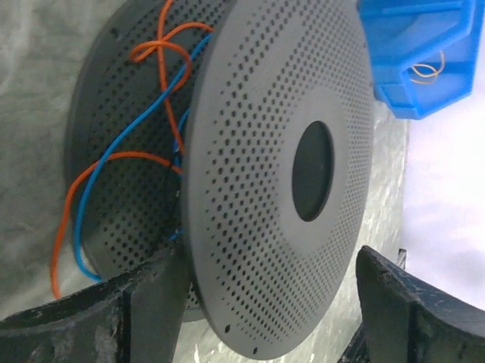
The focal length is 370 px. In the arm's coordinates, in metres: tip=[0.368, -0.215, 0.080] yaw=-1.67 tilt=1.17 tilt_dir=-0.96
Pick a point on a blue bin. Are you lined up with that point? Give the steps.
Blue bin: pixel (417, 29)
Going straight down, the gripper lands at: (256, 246)
Offset right in the image: about 0.270 m
Offset up in the image: about 0.134 m
Image right, in the arm's axes = (cos(yaw), sin(yaw)) = (cos(-1.67), sin(-1.67)) = (-0.099, -0.995)
Image up, in the arm's axes = (-sin(yaw), cos(yaw)) = (0.995, -0.099)
Move = offset right * image right + offset up * image up = 0.270 * (-0.099, -0.995) + 0.134 * (0.995, -0.099) = (0.107, -0.282) m
Goal = tip + move = (0.368, -0.215) + (0.107, -0.282) = (0.475, -0.497) m
Length of the move = sqrt(0.107^2 + (-0.282)^2) = 0.302 m
Lined up (within 0.02 m)? 0.302 >= 0.02, so no
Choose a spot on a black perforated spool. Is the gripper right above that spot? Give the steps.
Black perforated spool: pixel (284, 85)
Going straight down, the gripper lands at: (256, 246)
Offset right in the image: about 0.019 m
Offset up in the image: about 0.065 m
Image right, in the arm's axes = (cos(yaw), sin(yaw)) = (cos(-1.67), sin(-1.67)) = (-0.099, -0.995)
Image up, in the arm's axes = (-sin(yaw), cos(yaw)) = (0.995, -0.099)
Move = offset right * image right + offset up * image up = 0.019 * (-0.099, -0.995) + 0.065 * (0.995, -0.099) = (0.063, -0.025) m
Goal = tip + move = (0.368, -0.215) + (0.063, -0.025) = (0.431, -0.240) m
Length of the move = sqrt(0.063^2 + (-0.025)^2) = 0.068 m
Lined up (within 0.02 m)? 0.068 >= 0.02, so no
